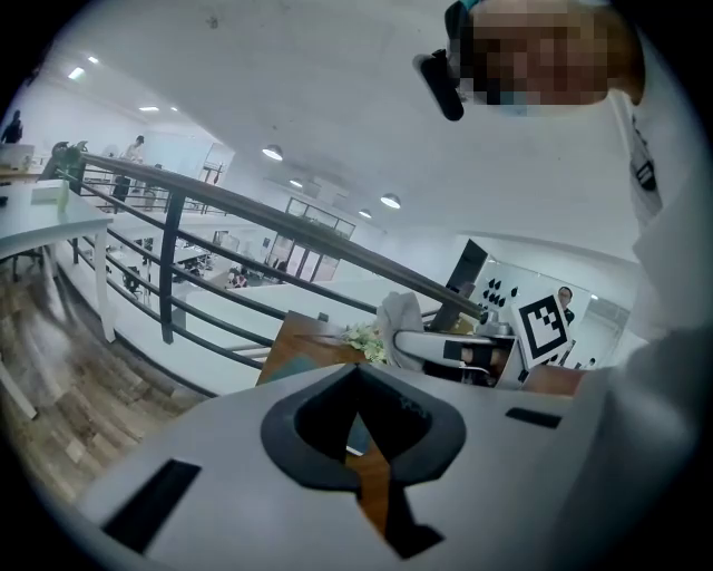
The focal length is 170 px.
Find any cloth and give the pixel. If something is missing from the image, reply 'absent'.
[397, 320]
